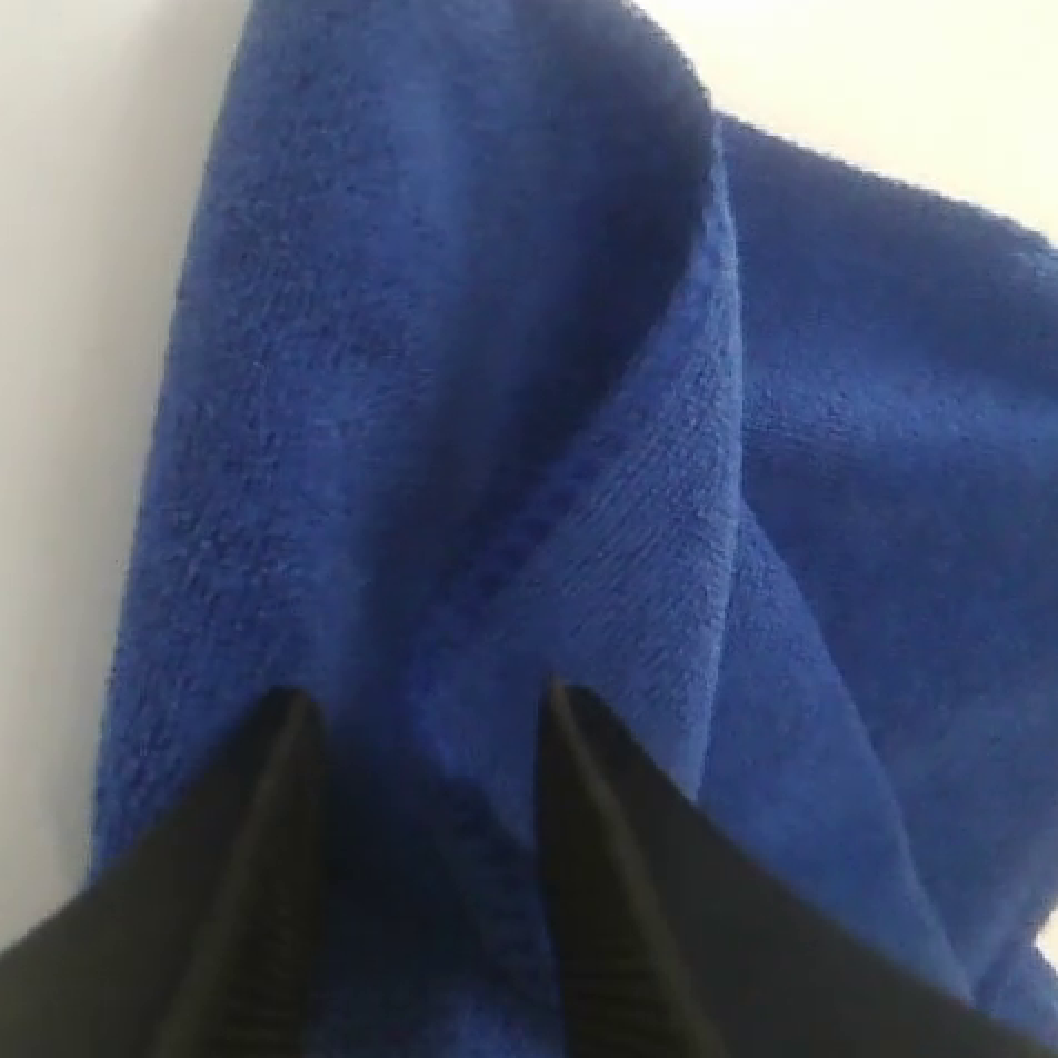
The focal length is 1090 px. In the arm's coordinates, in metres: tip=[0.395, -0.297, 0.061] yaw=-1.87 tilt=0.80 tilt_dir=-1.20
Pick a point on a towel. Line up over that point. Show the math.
Towel: pixel (441, 325)
Going straight down, the gripper lands at: (409, 762)
Offset right in the picture ≈ 0.004 m
Offset up in the picture ≈ 0.051 m
Picture right, in the arm's axes = (cos(yaw), sin(yaw)) = (cos(-1.87), sin(-1.87)) = (-0.295, -0.956)
Picture up, in the arm's axes = (-sin(yaw), cos(yaw)) = (0.956, -0.295)
Move = offset right * picture right + offset up * picture up = 0.004 * (-0.295, -0.956) + 0.051 * (0.956, -0.295) = (0.048, -0.019) m
Goal = tip + move = (0.395, -0.297) + (0.048, -0.019) = (0.443, -0.316) m
Length of the move = sqrt(0.048^2 + (-0.019)^2) = 0.052 m
Already lined up (within 0.02 m)? 0.052 >= 0.02, so no
